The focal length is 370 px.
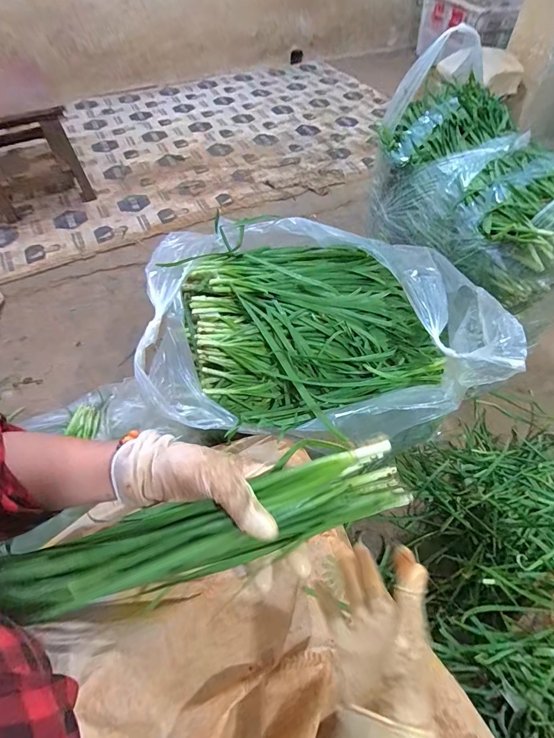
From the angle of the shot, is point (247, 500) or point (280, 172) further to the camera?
point (280, 172)

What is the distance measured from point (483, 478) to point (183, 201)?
156.0 cm

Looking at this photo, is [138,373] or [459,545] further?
[459,545]

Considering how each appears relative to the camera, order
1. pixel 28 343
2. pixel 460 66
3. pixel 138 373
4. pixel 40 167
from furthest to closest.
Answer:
pixel 40 167, pixel 28 343, pixel 460 66, pixel 138 373

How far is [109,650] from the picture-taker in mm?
286

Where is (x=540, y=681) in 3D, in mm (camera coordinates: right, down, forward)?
(354, 418, 459)

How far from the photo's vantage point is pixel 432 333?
0.586 metres

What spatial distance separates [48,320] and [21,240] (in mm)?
474

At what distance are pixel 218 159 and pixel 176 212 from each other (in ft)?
1.475

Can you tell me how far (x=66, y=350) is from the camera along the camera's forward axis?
1.290 m

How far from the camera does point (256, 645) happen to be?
1.189 feet

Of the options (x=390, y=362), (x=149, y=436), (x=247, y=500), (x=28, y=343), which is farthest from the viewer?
(x=28, y=343)

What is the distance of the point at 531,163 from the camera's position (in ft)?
2.169

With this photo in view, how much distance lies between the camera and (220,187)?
5.505ft

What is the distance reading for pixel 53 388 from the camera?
48.09 inches

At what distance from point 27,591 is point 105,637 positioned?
6.8 cm

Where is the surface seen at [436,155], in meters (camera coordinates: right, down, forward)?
(0.344, -0.457, 0.761)

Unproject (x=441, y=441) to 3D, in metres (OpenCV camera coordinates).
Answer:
(0.458, 0.199, 0.977)

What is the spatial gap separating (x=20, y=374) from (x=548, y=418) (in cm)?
163.8

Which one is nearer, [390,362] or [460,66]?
[390,362]

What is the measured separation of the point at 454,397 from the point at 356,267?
1.057ft

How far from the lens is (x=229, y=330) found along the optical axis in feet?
1.880

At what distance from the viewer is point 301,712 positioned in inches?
14.36
